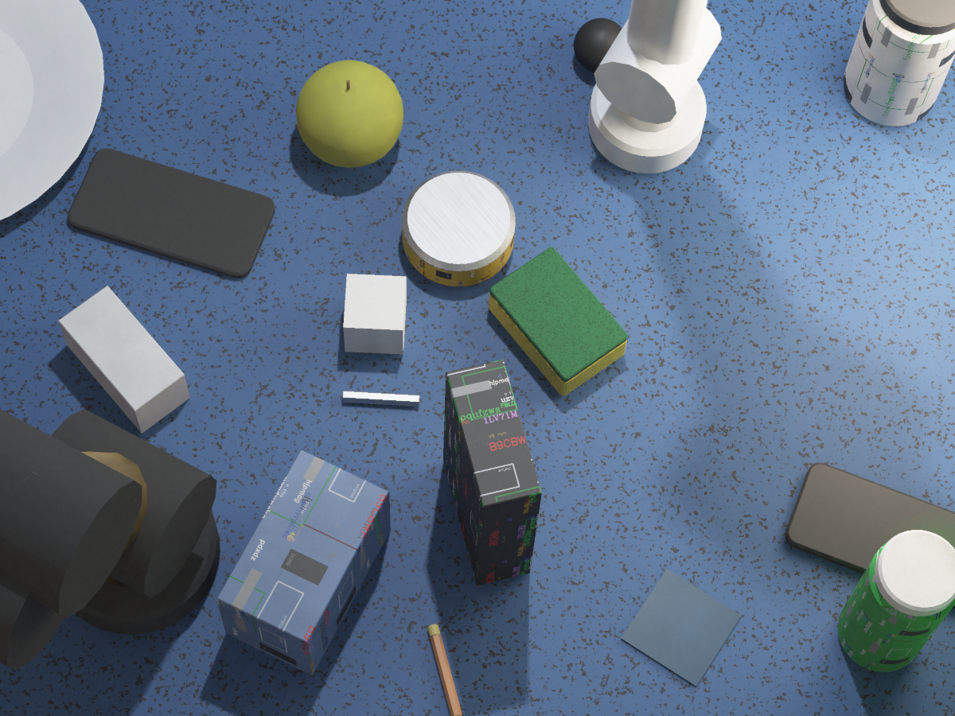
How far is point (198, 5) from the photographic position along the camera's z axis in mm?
1742

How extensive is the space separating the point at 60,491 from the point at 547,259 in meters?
0.486

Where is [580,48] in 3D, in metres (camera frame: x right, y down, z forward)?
(0.080, -0.241, 1.699)

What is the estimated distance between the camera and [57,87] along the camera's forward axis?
5.567 feet

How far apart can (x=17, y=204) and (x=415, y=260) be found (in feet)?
0.990

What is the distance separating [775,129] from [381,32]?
1.053 ft

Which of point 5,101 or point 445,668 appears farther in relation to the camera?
point 5,101

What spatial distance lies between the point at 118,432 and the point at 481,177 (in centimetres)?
36.2

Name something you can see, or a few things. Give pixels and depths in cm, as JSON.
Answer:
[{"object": "cube", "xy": [375, 313], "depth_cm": 158.9}, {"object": "ball", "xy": [594, 41], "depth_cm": 169.1}]

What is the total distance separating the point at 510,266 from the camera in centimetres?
165.5

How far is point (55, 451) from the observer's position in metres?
1.286

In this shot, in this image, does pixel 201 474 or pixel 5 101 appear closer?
pixel 201 474

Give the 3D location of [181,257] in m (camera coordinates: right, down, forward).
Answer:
(-0.222, -0.076, 1.643)

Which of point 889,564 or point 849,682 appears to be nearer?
point 889,564

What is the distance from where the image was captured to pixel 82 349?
157.2 centimetres

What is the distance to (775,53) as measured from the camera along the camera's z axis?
5.701 ft

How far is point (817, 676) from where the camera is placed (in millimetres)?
1532

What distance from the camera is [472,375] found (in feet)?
4.718
